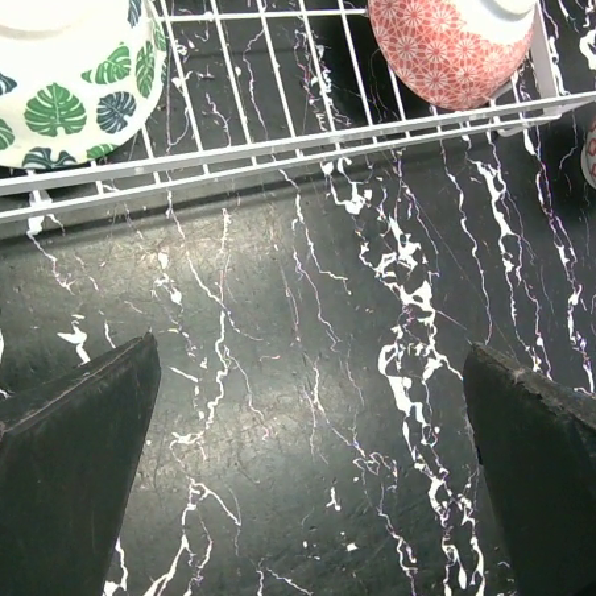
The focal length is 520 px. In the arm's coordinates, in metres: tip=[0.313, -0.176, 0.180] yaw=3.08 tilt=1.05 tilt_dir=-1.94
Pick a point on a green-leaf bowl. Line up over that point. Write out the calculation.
Green-leaf bowl: pixel (28, 57)
Where the gripper would land: (178, 344)
Offset right in the image ≈ -0.080 m
Offset up in the image ≈ 0.104 m
Image right, in the arm's axes = (cos(yaw), sin(yaw)) = (cos(3.08), sin(3.08)) = (-0.998, 0.062)
Image up, in the arm's axes = (-sin(yaw), cos(yaw)) = (-0.062, -0.998)
Move = offset right × image right + offset up × image up = -0.080 × (-0.998, 0.062) + 0.104 × (-0.062, -0.998) = (0.073, -0.109) m
New position = tip + move = (0.313, -0.176) + (0.073, -0.109) = (0.386, -0.285) m
Length of the move = √(0.073² + (-0.109)²) = 0.131 m
Lined up before the move (within 0.02 m)? 0.131 ≥ 0.02, so no
